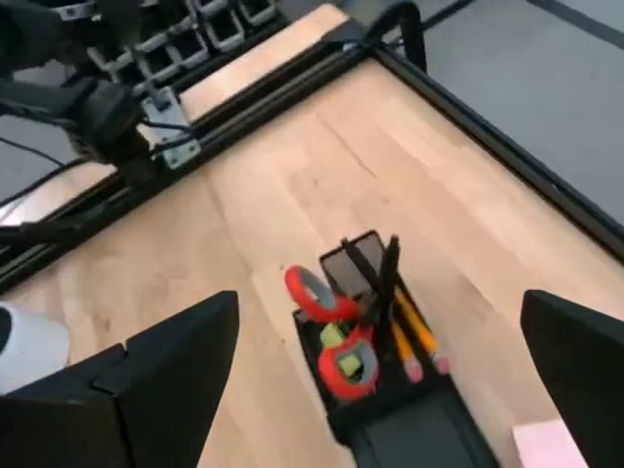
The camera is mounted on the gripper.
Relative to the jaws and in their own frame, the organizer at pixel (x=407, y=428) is 4.7 centimetres right, 22.0 centimetres down and 17.8 centimetres forward.
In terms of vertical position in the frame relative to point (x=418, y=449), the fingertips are further up.
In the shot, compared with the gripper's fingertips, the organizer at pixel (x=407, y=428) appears lower.
